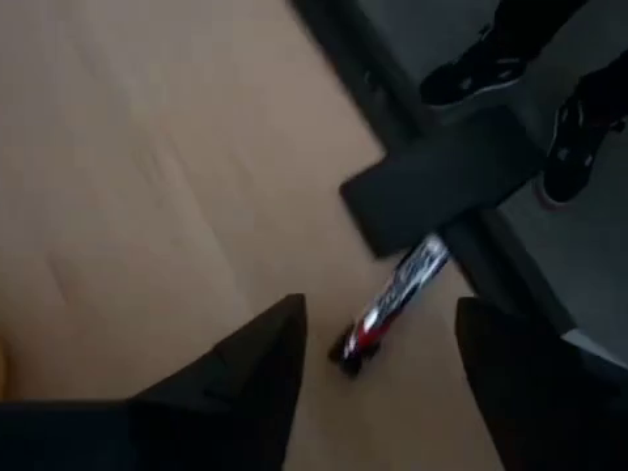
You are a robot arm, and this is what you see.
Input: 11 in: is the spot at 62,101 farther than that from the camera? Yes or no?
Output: no
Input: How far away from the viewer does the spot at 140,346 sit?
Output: approximately 4.1 in
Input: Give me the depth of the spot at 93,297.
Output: approximately 4.3 in
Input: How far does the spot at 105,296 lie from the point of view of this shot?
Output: approximately 4.3 in
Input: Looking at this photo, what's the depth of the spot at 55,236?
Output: approximately 4.5 in
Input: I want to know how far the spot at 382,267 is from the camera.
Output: approximately 4.2 in
